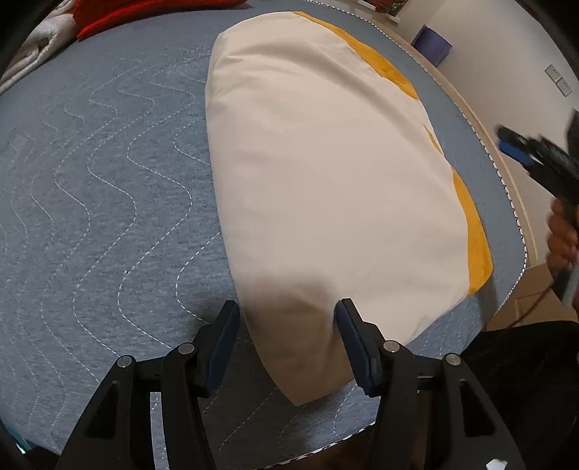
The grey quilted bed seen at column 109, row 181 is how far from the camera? Its depth is about 144 mm.
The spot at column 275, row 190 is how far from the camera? Its depth is about 144 mm.
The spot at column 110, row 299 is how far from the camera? Its depth is about 127 mm.
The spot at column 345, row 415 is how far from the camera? Its depth is about 154 mm.
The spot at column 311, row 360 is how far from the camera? Its depth is about 131 mm.
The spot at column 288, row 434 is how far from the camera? Its depth is about 137 mm.
